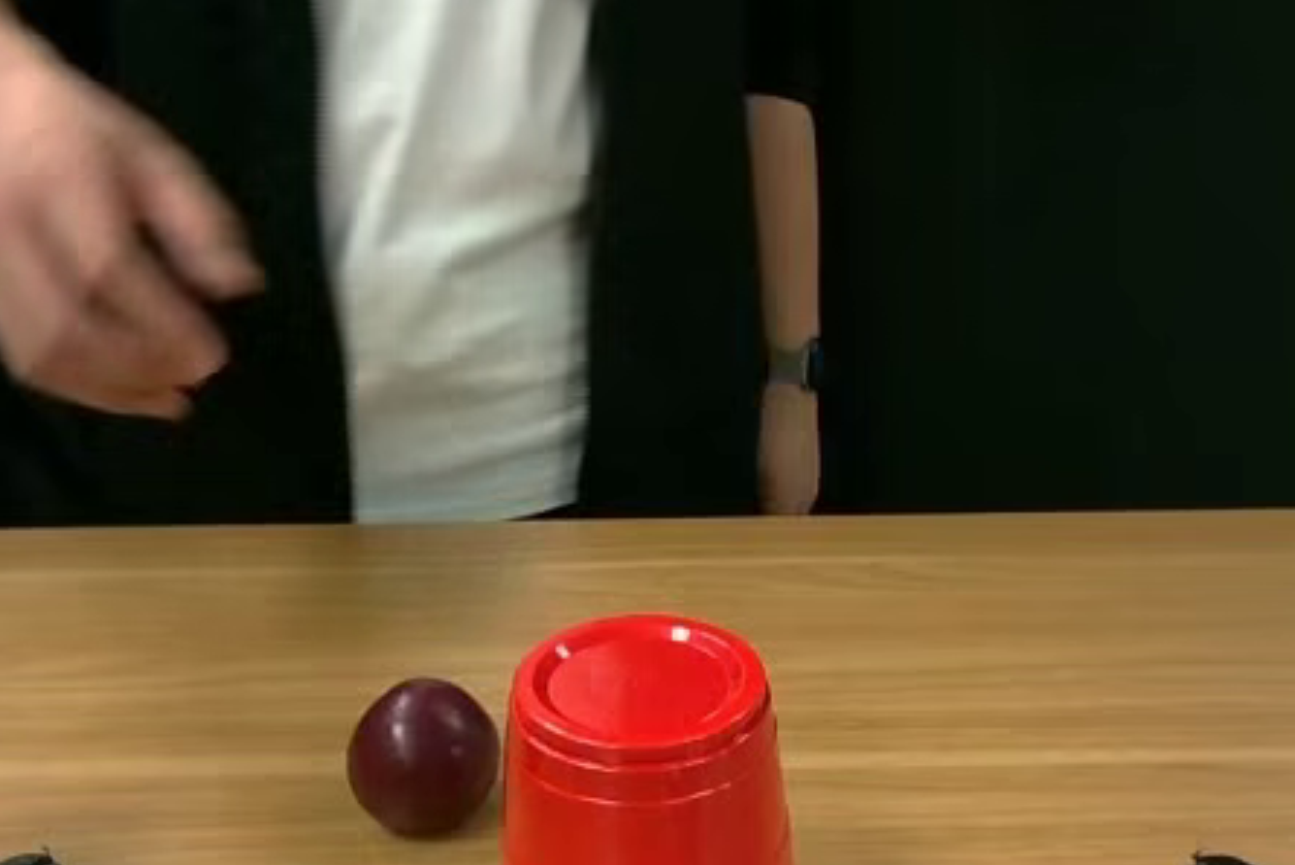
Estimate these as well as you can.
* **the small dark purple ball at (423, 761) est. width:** 0.052 metres.
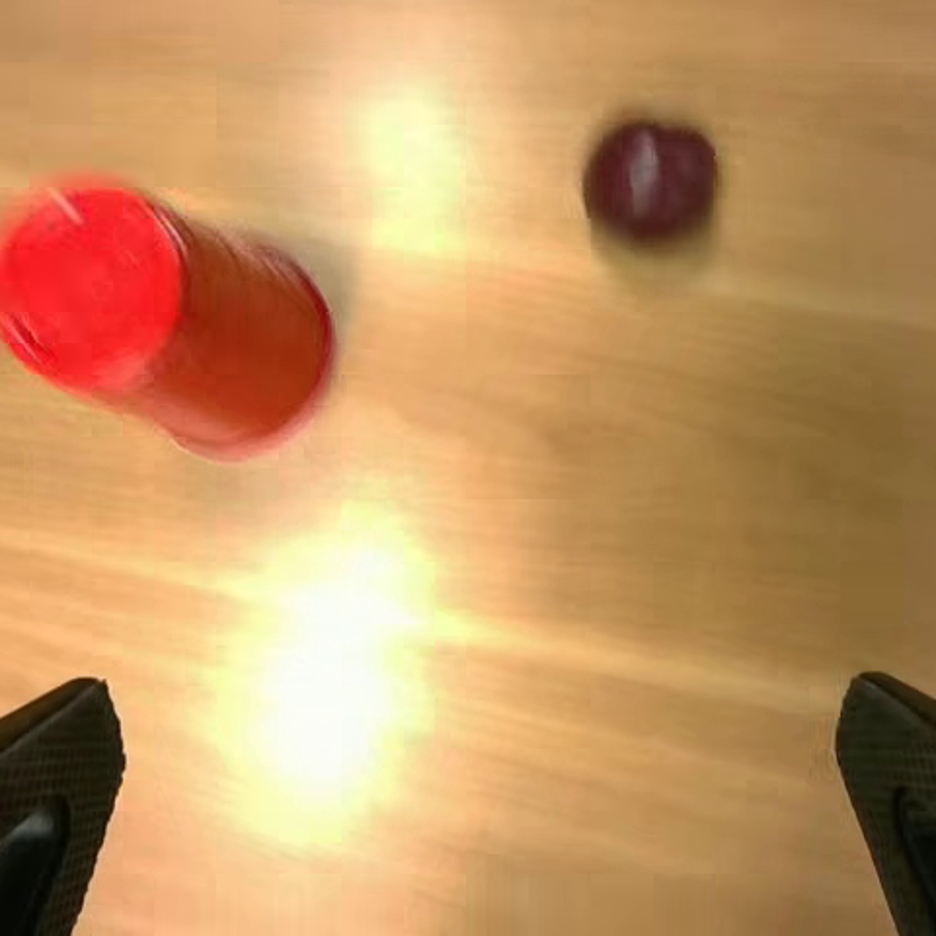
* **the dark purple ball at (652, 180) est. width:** 0.050 metres.
